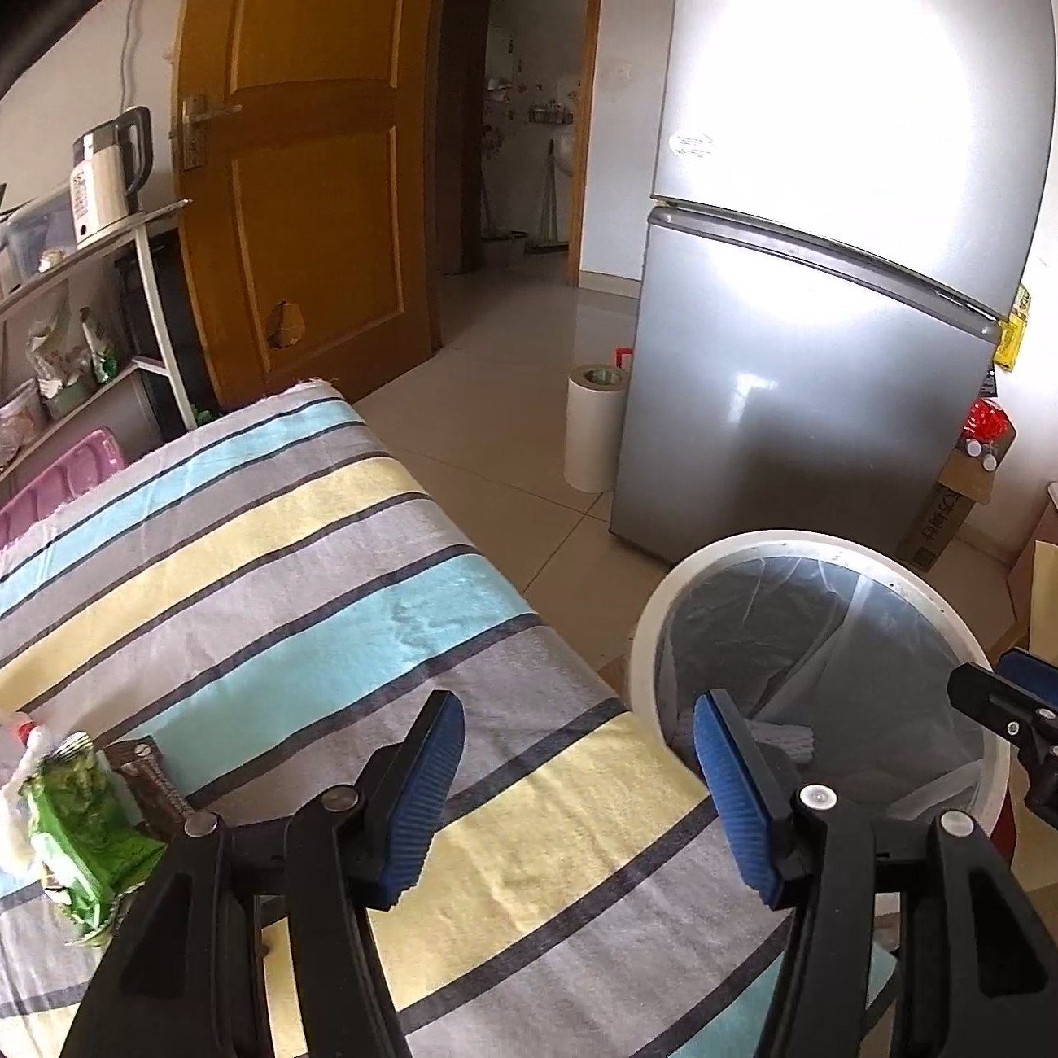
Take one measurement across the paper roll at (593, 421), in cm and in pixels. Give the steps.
Real size ≈ 27.4 cm
Opposite edges: (587, 492), (599, 364)
Size in pixels = √((599 − 587)² + (492 − 364)²) = 129 px
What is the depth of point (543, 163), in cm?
266.7
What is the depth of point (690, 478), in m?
0.771
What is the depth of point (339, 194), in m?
0.898
